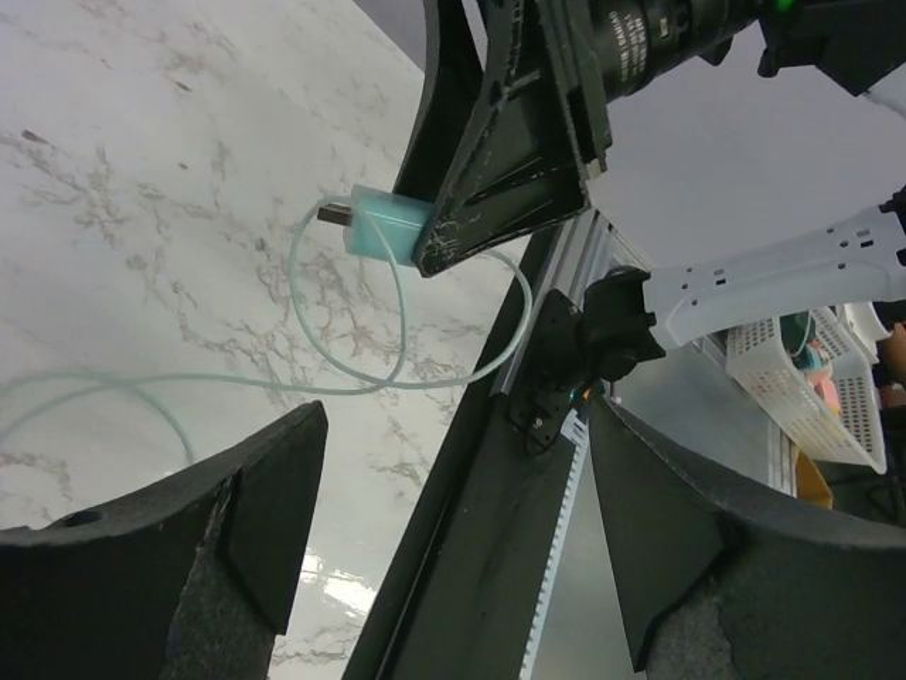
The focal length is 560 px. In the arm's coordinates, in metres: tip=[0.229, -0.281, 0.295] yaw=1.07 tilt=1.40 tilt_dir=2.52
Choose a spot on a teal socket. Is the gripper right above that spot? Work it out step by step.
Teal socket: pixel (401, 216)
Going straight down, the gripper lands at: (205, 537)
Gap right in the picture ≈ 0.009 m
Gap up in the picture ≈ 0.109 m
Picture right, in the arm's axes = (cos(yaw), sin(yaw)) = (cos(1.07), sin(1.07)) = (0.480, 0.877)
Picture up, in the arm's axes = (-sin(yaw), cos(yaw)) = (-0.877, 0.480)
Move = gap right × picture right + gap up × picture up = 0.009 × (0.480, 0.877) + 0.109 × (-0.877, 0.480) = (-0.091, 0.060) m
Goal = tip + move = (0.229, -0.281) + (-0.091, 0.060) = (0.138, -0.221) m
Distance to move = √((-0.091)² + 0.060²) = 0.109 m
Lined up (within 0.02 m)? 0.109 ≥ 0.02, so no
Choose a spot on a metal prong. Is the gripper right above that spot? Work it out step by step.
Metal prong: pixel (334, 213)
Going straight down, the gripper lands at: (205, 537)
Gap right in the picture ≈ -0.014 m (measured parallel to the ground, though from here the point appears right of the landing spot)
Gap up in the picture ≈ 0.113 m
Picture right, in the arm's axes = (cos(yaw), sin(yaw)) = (cos(1.07), sin(1.07)) = (0.480, 0.877)
Picture up, in the arm's axes = (-sin(yaw), cos(yaw)) = (-0.877, 0.480)
Move = gap right × picture right + gap up × picture up = -0.014 × (0.480, 0.877) + 0.113 × (-0.877, 0.480) = (-0.106, 0.042) m
Goal = tip + move = (0.229, -0.281) + (-0.106, 0.042) = (0.123, -0.239) m
Distance to move = √((-0.106)² + 0.042²) = 0.114 m
Lined up (within 0.02 m)? 0.114 ≥ 0.02, so no
